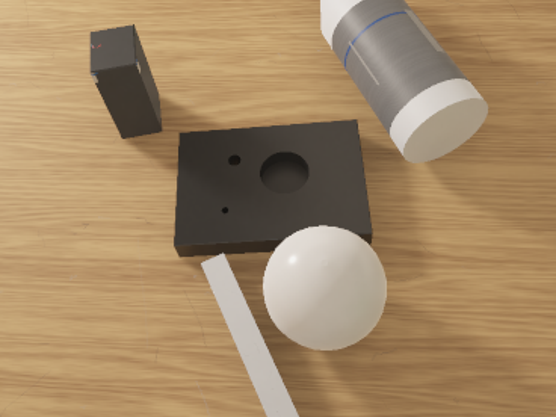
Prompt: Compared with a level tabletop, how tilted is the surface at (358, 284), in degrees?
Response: 36

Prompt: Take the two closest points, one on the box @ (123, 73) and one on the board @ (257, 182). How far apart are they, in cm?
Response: 2

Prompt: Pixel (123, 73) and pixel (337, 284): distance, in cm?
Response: 17

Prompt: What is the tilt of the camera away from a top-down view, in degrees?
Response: 28

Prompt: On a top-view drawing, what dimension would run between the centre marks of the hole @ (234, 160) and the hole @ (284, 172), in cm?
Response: 3

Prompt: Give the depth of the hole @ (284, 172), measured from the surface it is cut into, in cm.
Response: 1

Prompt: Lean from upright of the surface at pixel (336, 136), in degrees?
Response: 90

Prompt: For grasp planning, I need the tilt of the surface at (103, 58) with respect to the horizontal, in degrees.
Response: 0

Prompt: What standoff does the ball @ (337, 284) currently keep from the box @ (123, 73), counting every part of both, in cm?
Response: 12

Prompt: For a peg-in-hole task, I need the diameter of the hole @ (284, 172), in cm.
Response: 3

